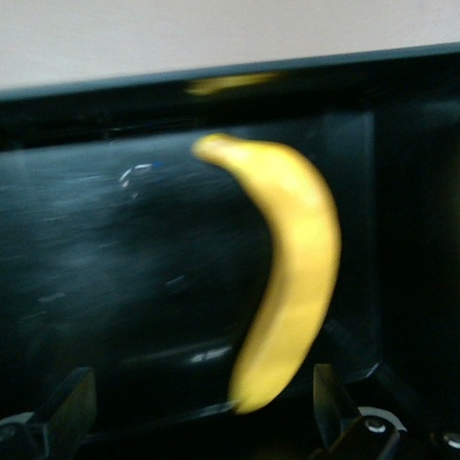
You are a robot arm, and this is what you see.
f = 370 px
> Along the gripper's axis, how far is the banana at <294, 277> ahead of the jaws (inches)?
about 2.8 in
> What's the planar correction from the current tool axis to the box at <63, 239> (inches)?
left 3.8 in / up 2.1 in
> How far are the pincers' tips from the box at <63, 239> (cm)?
about 13.6 cm
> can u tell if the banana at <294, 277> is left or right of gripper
right
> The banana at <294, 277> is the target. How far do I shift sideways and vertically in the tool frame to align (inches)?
right 2.0 in / up 1.2 in
